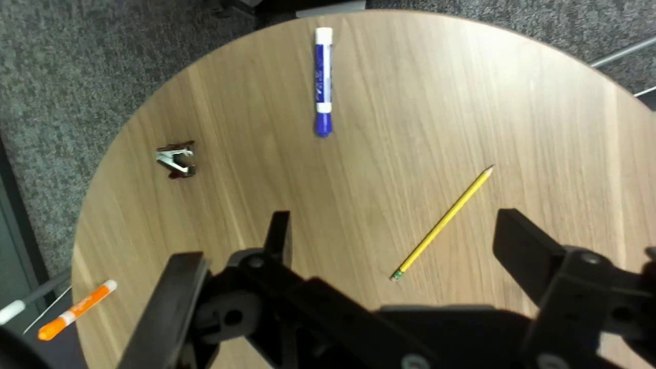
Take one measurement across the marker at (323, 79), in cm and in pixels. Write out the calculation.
Actual size ≈ 12.5 cm
Opposite edges: (323, 27), (323, 137)
Apparent size = 137 − 27 = 110 px
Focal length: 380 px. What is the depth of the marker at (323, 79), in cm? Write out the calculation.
Depth = focal length × actual size ÷ apparent size = 380 × 12.5 ÷ 110 = 43.2 cm
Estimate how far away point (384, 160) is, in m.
0.46
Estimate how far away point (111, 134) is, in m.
1.39
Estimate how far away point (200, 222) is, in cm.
52.4
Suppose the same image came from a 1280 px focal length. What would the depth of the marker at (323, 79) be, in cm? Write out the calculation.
Depth = focal length × actual size ÷ apparent size = 1280 × 12.5 ÷ 110 = 145.5 cm
